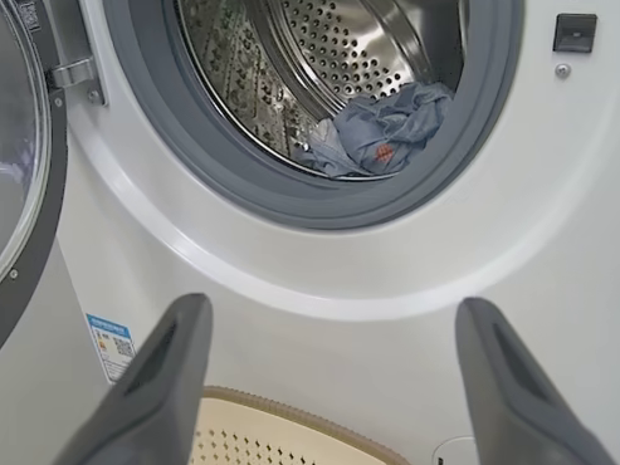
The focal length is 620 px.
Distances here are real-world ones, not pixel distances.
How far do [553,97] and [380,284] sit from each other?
20.0cm

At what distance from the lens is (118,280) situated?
24.81 inches

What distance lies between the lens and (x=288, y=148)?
593 millimetres

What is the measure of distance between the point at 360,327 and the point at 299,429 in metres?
0.110

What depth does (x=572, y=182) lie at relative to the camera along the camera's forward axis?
0.383 metres

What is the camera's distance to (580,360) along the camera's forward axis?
0.426 meters

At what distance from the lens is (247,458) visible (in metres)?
0.581

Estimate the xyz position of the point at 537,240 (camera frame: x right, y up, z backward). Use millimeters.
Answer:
(149, -5, -404)

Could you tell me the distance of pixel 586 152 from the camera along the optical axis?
37.0cm

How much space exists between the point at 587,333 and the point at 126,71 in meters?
0.397

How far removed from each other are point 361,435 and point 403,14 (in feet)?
1.492

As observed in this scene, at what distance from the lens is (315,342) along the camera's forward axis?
1.773 ft

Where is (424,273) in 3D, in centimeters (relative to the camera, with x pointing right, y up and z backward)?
(8.8, -3.1, -47.4)

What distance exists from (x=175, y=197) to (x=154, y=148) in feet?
0.155

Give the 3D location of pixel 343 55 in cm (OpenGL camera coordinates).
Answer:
(4.1, 20.9, -72.8)

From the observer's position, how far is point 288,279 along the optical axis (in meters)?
0.540

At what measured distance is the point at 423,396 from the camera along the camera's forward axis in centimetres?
51.5

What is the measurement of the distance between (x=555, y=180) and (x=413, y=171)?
0.310ft
